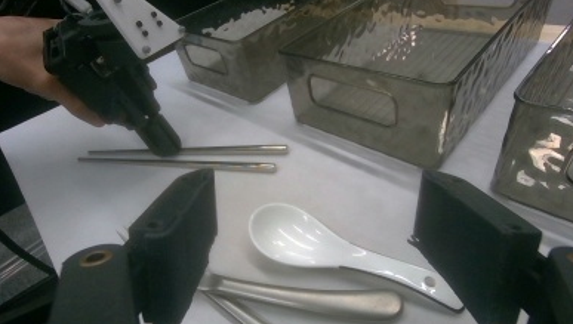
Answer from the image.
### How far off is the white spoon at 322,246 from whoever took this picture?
20.6 cm

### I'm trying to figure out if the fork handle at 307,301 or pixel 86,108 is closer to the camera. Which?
the fork handle at 307,301

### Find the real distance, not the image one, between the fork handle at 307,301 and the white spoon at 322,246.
3.6 cm

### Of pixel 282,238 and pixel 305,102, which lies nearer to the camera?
pixel 282,238

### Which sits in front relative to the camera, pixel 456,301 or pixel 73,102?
pixel 456,301

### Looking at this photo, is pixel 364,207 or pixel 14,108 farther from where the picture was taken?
pixel 14,108

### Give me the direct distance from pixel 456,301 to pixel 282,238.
10.7 cm

